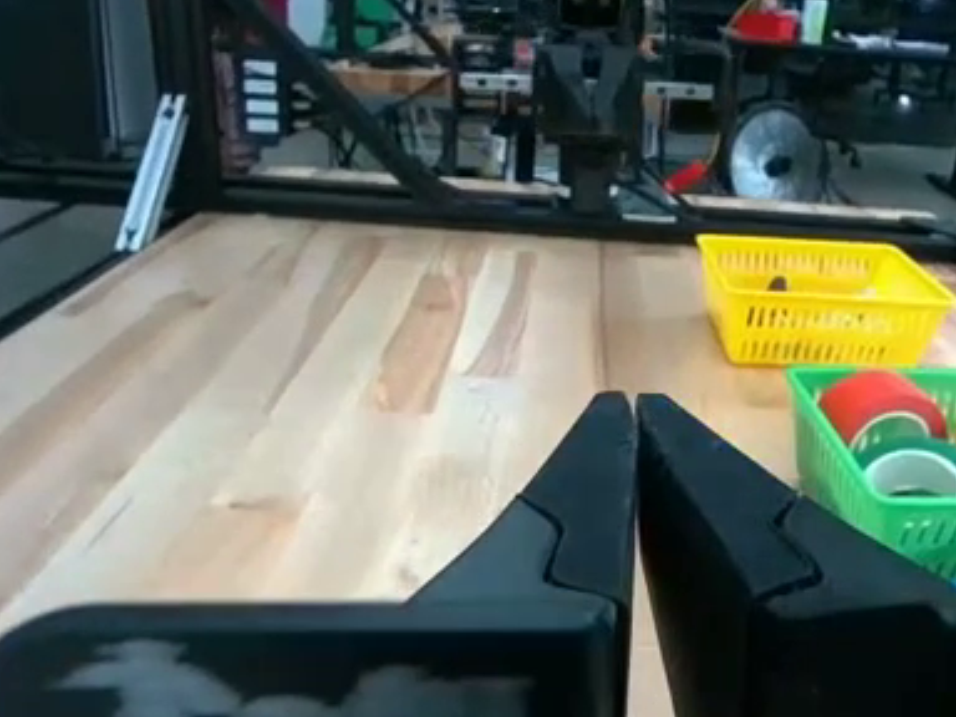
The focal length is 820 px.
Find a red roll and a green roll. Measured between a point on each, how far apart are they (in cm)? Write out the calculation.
Red roll: pixel (880, 412), depth ≈ 37.4 cm
Green roll: pixel (917, 466), depth ≈ 36.5 cm
Offset in the image plane ≈ 2.7 cm
Depth offset = 37.4 - 36.5 = 0.9 cm
Total distance = sqrt(offset in the image plane^2 + depth offset^2) = sqrt(2.7^2 + 0.9^2) = 2.8 cm
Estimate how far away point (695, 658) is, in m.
0.084
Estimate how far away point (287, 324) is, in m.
0.544
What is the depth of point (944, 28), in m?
4.241
